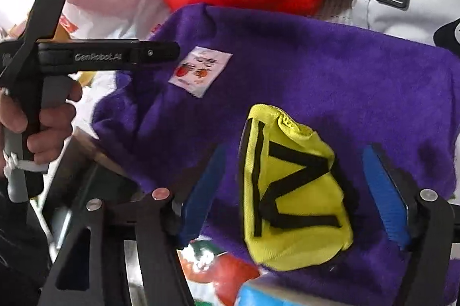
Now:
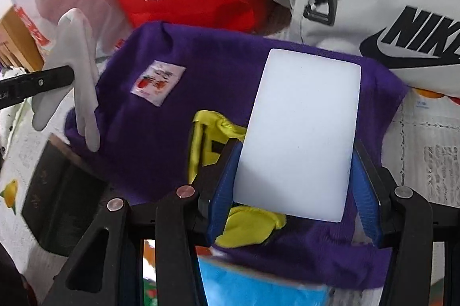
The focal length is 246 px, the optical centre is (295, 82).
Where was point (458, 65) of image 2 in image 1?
out of view
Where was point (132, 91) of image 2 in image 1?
[170, 80]
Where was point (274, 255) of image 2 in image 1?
[336, 279]
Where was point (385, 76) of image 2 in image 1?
out of view
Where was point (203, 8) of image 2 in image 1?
out of view
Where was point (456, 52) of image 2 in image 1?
out of view
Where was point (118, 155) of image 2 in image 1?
[151, 152]
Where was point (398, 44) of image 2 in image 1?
out of view
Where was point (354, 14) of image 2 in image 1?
out of view
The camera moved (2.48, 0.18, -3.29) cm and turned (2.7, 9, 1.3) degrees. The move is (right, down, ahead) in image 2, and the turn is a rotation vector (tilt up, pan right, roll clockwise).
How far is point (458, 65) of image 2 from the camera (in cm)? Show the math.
Same point in image 1: out of view, so can't triangulate
Depth: about 20.7 cm
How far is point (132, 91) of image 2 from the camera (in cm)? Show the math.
Same point in image 1: (170, 80)
Lens distortion: too large to triangulate
Depth: about 27.4 cm
